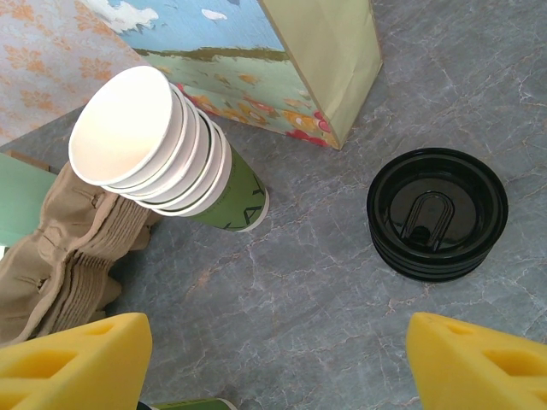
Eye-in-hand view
### gripper close to the black lid: should it move right or left to back off?
A) right
B) left
B)

### Up or down: which image direction moves the gripper away from the gift bag @ <289, 67>?
A) up
B) down
B)

### The gift bag @ <289, 67> is where the black lid has to end up. Which way does it move, left or right?
A) left
B) right
A)

### I need the pale green holder @ <26, 184> lined up with the gripper without moving the gripper. Should I move it left or right, as it appears in the image?
A) right
B) left
A)

### Does the gripper undershoot the black lid with its fingertips when it advances 290 mm in its pointing direction?
A) No
B) Yes
A)

### Picture-wise, does getting the gift bag @ <289, 67> to the pale green holder @ <26, 184> require moving it down or up?
A) down
B) up
A)

